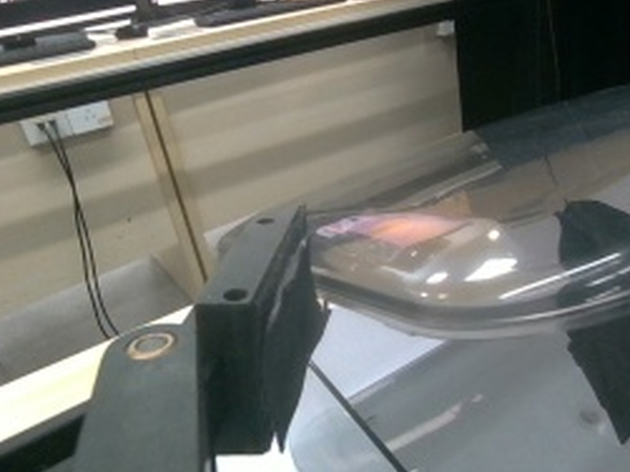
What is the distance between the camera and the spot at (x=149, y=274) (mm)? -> ~1815 millimeters
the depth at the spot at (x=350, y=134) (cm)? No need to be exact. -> ~164 centimeters
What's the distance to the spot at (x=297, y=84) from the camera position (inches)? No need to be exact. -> ~59 inches
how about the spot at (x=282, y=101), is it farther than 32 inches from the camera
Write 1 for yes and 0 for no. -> 1
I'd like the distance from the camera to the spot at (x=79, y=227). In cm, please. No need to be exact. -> ~132 centimeters
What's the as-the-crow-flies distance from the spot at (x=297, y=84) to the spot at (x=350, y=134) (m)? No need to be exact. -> ~0.24 meters
